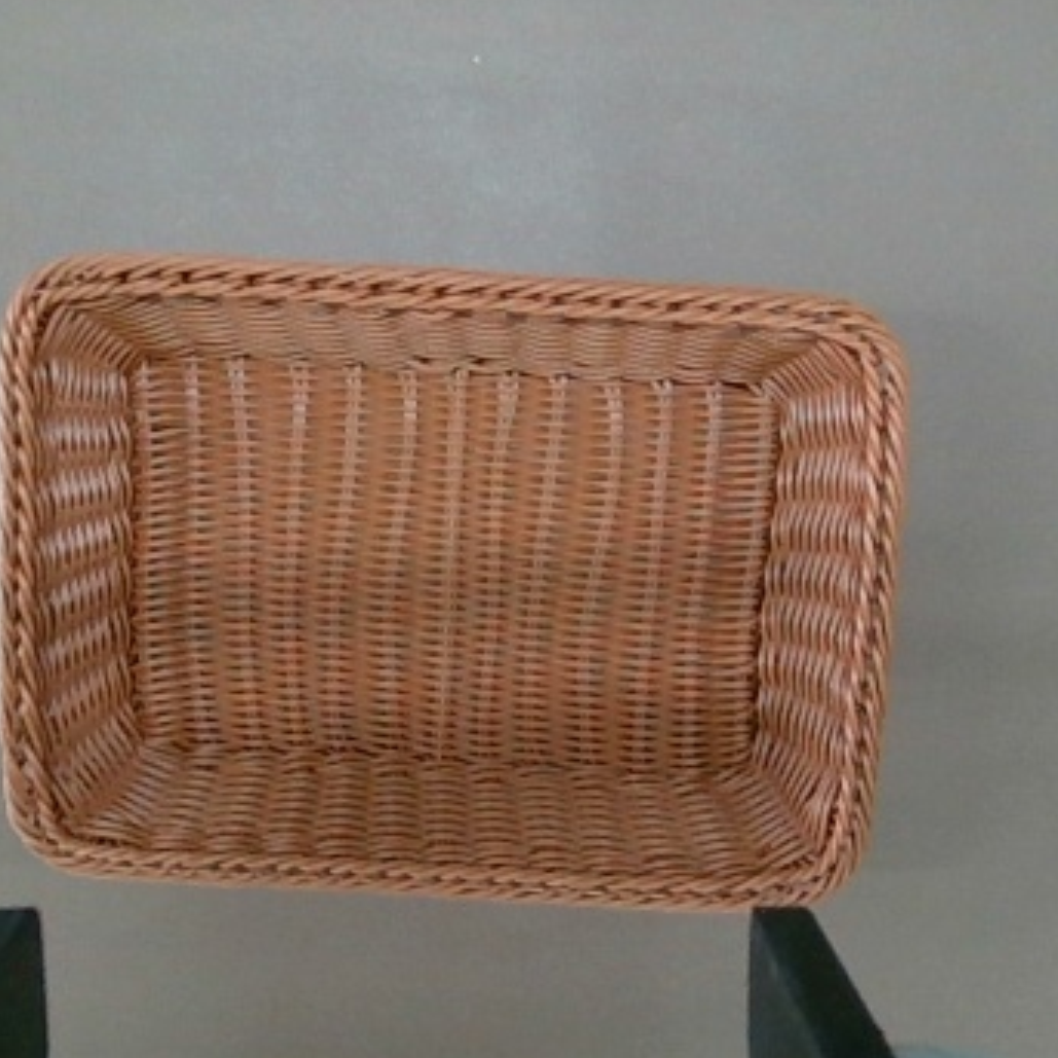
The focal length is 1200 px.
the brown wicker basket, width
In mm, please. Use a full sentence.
The brown wicker basket is approximately 240 mm in width.

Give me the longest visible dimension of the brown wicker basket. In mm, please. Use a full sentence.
The true length of the brown wicker basket, not its pixel size, is 338 mm.

